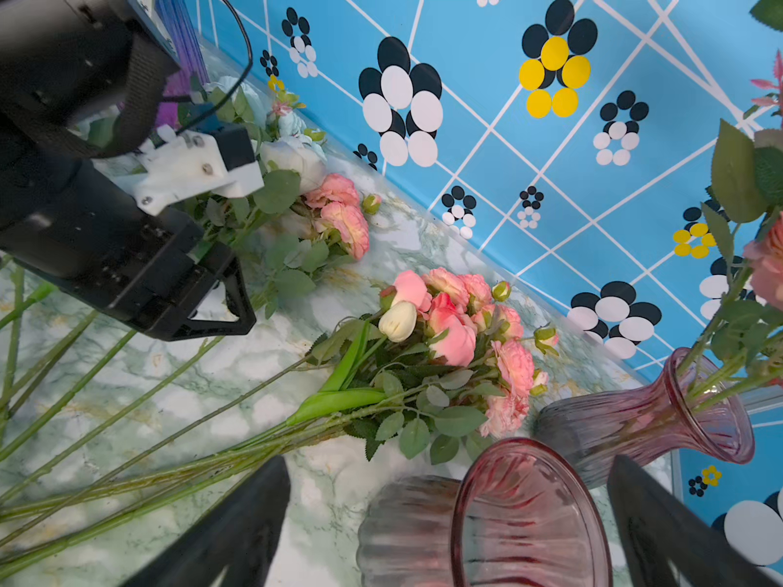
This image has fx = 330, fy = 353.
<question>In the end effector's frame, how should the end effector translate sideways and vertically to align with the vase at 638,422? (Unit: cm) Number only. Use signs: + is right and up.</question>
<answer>(19.9, -17.5)</answer>
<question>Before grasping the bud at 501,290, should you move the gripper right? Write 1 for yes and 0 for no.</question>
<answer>1</answer>
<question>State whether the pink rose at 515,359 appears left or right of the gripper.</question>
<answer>right</answer>
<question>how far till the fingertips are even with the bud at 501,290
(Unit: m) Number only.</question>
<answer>0.380</answer>
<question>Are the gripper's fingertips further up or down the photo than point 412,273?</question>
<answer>down</answer>
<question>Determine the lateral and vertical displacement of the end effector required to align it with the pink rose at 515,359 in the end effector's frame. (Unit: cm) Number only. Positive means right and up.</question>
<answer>(8.3, -14.8)</answer>
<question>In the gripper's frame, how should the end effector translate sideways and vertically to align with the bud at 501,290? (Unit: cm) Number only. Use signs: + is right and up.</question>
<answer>(9.0, -13.7)</answer>
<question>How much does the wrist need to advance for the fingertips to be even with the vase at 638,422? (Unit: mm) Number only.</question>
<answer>179</answer>
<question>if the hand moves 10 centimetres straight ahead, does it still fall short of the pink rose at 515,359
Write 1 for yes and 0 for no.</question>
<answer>1</answer>
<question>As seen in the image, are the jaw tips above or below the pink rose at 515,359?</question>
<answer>below</answer>
